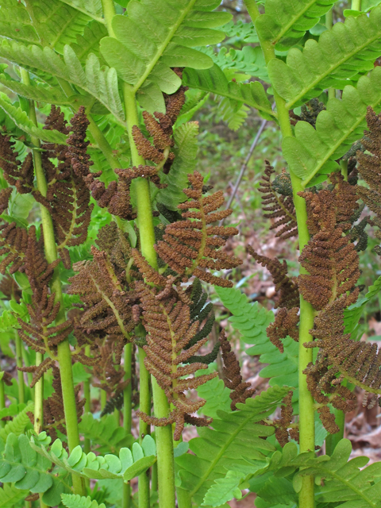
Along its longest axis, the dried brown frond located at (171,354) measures 61 mm.
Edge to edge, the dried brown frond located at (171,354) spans 27 mm.
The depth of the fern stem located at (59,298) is 375 mm.
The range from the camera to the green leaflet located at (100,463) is 322 mm.
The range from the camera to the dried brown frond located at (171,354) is 305 mm.
